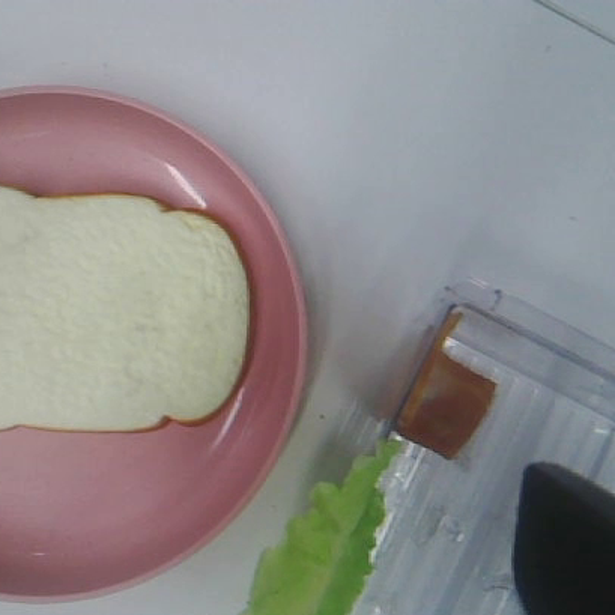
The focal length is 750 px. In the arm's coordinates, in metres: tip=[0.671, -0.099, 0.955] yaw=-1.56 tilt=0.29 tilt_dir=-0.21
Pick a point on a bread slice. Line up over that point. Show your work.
Bread slice: pixel (92, 312)
Spot straight below the gripper: (177, 369)
Gap right in the picture ≈ -0.035 m
Gap up in the picture ≈ 0.024 m
Picture right, in the arm's axes = (cos(yaw), sin(yaw)) = (cos(-1.56), sin(-1.56)) = (0.011, -1.000)
Picture up, in the arm's axes = (-sin(yaw), cos(yaw)) = (1.000, 0.011)
Move = gap right · picture right + gap up · picture up = -0.035 · (0.011, -1.000) + 0.024 · (1.000, 0.011) = (0.024, 0.035) m
Goal = tip + move = (0.671, -0.099) + (0.024, 0.035) = (0.695, -0.064) m
Distance to move = √(0.024² + 0.035²) = 0.042 m
Already lined up (within 0.02 m)? 0.042 ≥ 0.02, so no
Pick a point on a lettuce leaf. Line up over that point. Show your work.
Lettuce leaf: pixel (310, 578)
Spot straight below the gripper: (177, 369)
Gap right in the picture ≈ 0.046 m
Gap up in the picture ≈ -0.070 m
Picture right, in the arm's axes = (cos(yaw), sin(yaw)) = (cos(-1.56), sin(-1.56)) = (0.011, -1.000)
Picture up, in the arm's axes = (-sin(yaw), cos(yaw)) = (1.000, 0.011)
Move = gap right · picture right + gap up · picture up = 0.046 · (0.011, -1.000) + (-0.070) · (1.000, 0.011) = (-0.069, -0.047) m
Goal = tip + move = (0.671, -0.099) + (-0.069, -0.047) = (0.602, -0.146) m
Distance to move = √((-0.069)² + (-0.047)²) = 0.083 m
Already lined up (within 0.02 m)? 0.083 ≥ 0.02, so no
